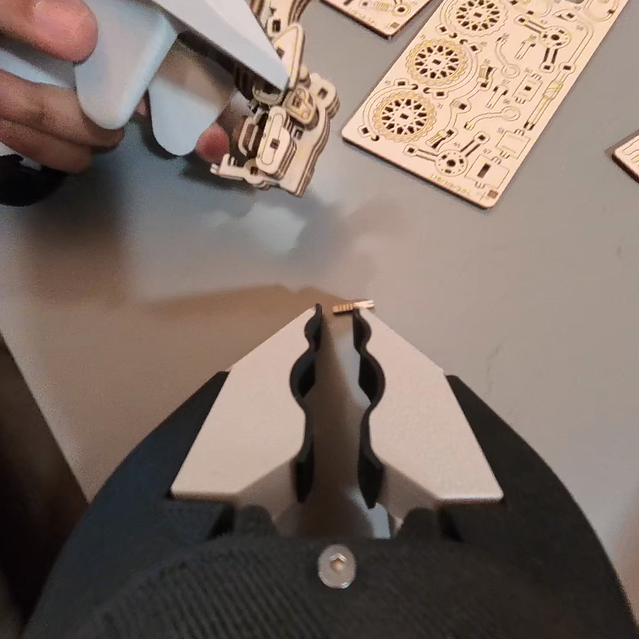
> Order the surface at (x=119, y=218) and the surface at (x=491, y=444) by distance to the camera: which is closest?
The surface at (x=491, y=444) is closer.
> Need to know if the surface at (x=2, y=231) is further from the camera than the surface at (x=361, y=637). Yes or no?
yes
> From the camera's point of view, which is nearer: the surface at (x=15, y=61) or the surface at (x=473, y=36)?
The nearer one is the surface at (x=15, y=61).
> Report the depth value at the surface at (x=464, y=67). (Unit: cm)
Maybe 18.8 centimeters.
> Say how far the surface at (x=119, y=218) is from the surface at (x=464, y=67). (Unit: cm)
Roughly 20.9 centimeters in a straight line.
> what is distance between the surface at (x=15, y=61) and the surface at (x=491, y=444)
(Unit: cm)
I get 22.1 centimeters.
